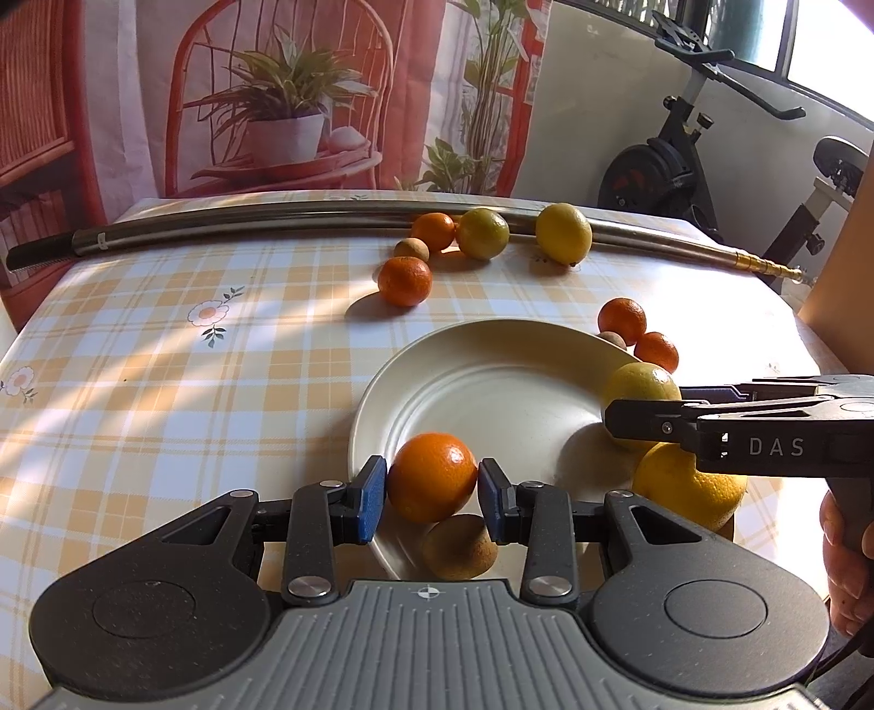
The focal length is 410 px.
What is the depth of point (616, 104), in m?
1.204
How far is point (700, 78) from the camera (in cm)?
78.3
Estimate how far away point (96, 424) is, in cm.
17.8
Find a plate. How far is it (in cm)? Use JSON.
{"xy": [492, 383], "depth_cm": 23.2}
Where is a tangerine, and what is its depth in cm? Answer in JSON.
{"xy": [432, 477], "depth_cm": 13.9}
